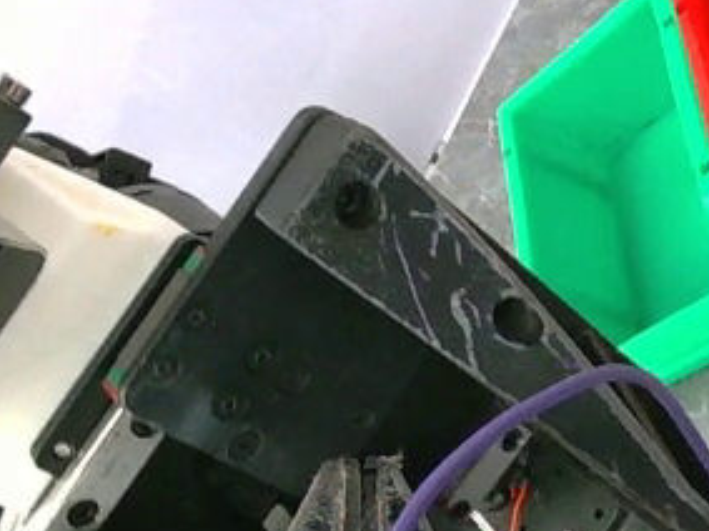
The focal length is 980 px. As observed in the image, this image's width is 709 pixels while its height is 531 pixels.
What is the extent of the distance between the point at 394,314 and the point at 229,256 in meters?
0.029

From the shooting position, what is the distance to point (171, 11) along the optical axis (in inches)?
28.62

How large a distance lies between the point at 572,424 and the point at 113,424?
7.9 cm

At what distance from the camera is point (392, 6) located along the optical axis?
0.780 meters

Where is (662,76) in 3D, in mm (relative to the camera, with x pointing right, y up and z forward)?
(164, 100, 531)

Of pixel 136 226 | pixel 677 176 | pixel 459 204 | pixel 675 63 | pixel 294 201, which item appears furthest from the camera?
pixel 459 204

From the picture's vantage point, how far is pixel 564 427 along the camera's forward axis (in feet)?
0.507

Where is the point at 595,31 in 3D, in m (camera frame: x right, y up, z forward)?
(0.123, 0.118, 0.511)

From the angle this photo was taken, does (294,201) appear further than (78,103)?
No

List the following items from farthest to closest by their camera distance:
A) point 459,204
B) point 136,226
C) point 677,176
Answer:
1. point 459,204
2. point 677,176
3. point 136,226

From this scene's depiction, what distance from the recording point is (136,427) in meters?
0.175

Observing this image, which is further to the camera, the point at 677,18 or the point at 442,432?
the point at 677,18

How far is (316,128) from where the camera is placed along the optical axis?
158 millimetres

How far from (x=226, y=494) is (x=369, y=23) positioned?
632mm

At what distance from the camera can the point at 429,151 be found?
32.01 inches

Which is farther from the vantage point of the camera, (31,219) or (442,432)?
(442,432)

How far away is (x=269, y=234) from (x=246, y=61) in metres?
0.619

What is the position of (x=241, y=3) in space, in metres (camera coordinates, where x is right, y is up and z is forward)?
(-0.082, 0.190, 0.741)

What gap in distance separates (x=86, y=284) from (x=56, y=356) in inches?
0.55

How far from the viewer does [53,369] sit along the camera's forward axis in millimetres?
175

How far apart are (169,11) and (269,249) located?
23.74 inches

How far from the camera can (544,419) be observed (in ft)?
0.513

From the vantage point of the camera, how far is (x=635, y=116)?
0.557 m
